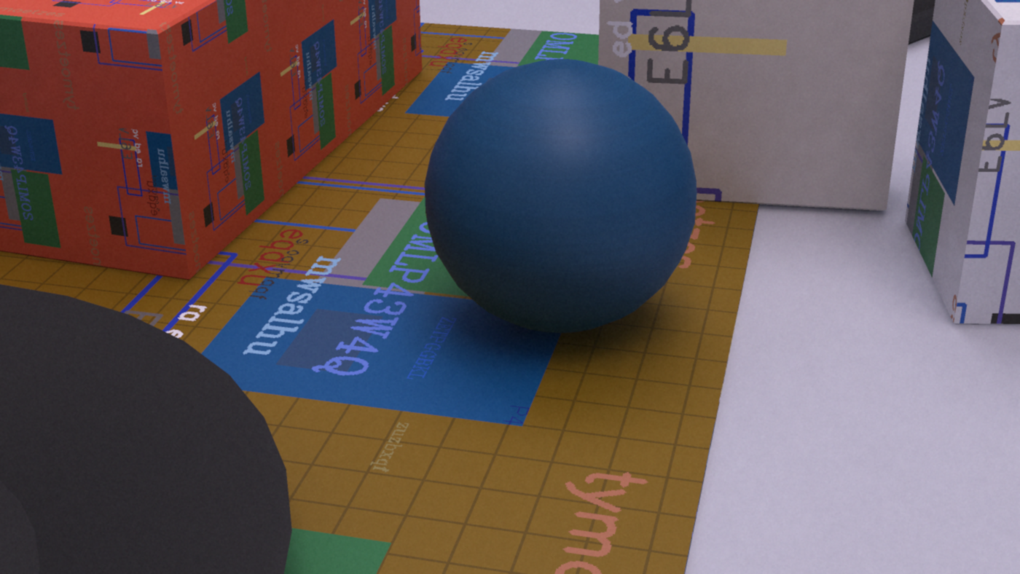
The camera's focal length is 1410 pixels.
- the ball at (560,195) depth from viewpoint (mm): 313
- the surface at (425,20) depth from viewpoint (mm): 588
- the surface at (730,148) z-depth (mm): 413
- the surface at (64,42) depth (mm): 357
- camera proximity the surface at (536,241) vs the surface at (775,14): surface at (536,241)
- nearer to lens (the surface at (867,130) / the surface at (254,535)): surface at (254,535)
